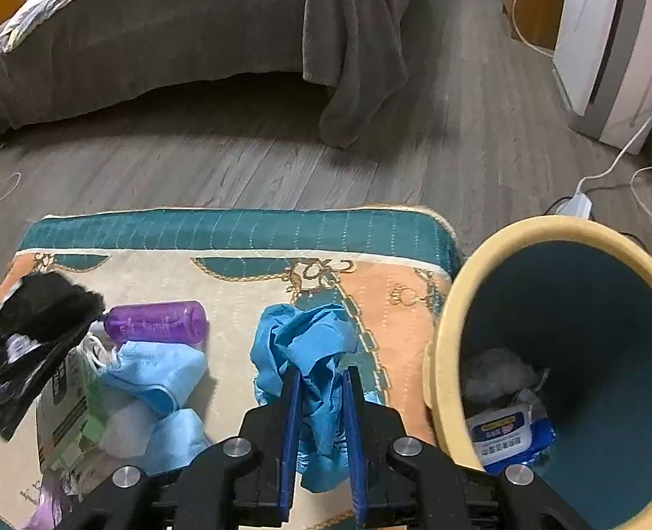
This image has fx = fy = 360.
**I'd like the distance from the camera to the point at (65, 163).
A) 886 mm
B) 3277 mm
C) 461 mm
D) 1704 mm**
A

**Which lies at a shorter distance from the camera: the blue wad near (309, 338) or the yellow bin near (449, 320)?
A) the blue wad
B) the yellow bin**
A

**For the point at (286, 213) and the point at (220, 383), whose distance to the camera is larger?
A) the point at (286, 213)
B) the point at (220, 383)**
A

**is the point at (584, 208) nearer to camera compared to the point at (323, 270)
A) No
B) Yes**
A

